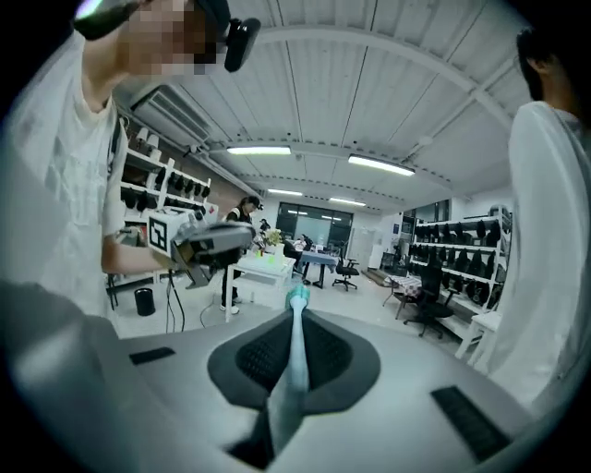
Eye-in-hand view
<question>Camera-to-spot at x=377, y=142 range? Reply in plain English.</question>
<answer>The spot at x=377, y=142 sits 1.88 m from the camera.</answer>
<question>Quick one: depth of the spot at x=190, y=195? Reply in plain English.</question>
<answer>In this image, the depth of the spot at x=190, y=195 is roughly 2.16 m.</answer>
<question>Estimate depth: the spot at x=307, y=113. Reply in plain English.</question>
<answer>In this image, the depth of the spot at x=307, y=113 is roughly 1.61 m.</answer>
